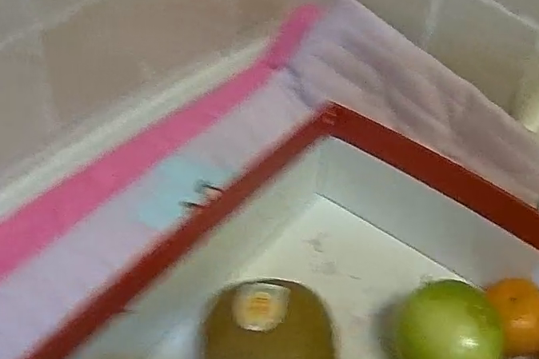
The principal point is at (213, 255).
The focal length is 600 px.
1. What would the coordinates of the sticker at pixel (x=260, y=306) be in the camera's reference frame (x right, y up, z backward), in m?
(0.018, -0.016, -0.241)
